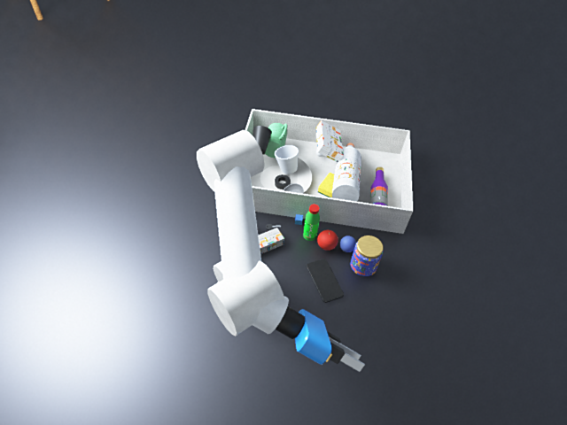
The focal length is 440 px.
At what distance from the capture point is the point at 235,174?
868 mm

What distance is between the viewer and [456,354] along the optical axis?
122.8 cm

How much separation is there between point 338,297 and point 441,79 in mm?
1318

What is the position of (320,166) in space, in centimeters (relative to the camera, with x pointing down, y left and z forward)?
(-17.3, -13.9, 167.4)

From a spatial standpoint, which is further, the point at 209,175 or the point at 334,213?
the point at 334,213

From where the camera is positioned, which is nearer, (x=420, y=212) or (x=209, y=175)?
(x=209, y=175)

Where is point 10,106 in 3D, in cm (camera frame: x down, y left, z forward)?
(-43.6, 112.7, 181.9)

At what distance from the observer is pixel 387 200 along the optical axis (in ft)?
4.99

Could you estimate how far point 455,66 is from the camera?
7.122 feet

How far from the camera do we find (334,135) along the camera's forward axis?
161.5 cm

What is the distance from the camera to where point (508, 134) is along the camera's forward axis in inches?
73.10

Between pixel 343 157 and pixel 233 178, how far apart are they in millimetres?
770

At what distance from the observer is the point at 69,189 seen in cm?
154.9

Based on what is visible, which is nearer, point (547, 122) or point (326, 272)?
point (326, 272)

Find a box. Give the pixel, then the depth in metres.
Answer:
(329, 142), 1.550 metres

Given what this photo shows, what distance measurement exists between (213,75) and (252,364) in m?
1.36

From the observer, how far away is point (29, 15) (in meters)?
2.29

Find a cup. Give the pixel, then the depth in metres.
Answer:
(262, 136), 1.562 metres

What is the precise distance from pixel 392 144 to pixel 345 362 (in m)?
1.08
